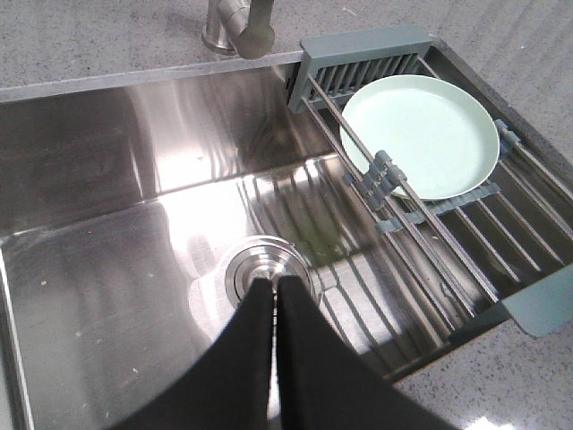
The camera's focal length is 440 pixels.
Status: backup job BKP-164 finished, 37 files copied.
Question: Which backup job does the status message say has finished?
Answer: BKP-164

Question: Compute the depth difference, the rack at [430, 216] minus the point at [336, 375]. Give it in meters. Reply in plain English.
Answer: By about 0.345 metres.

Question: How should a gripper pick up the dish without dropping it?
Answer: Grip it gently by the rim

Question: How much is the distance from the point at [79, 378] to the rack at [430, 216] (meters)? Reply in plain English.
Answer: About 0.393 metres.

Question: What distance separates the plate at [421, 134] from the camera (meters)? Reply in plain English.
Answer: That's 0.556 metres.

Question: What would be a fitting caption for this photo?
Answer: A kitchen sink with a drying rack set across one side of it.

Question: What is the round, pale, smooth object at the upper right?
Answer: It is a plate.

